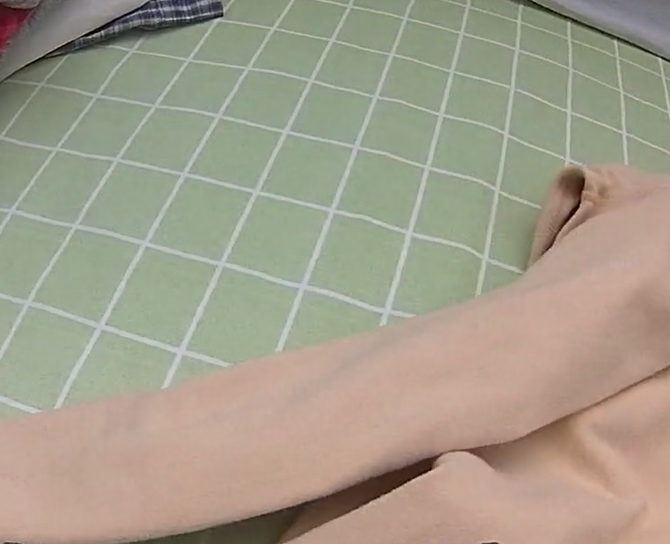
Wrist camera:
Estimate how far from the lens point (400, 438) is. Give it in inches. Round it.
8 inches
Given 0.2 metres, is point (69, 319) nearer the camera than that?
no
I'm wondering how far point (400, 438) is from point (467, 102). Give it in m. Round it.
0.24 metres
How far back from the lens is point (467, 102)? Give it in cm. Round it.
38 centimetres
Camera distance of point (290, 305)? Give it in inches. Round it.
11 inches
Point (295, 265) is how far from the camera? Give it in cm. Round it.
29 centimetres
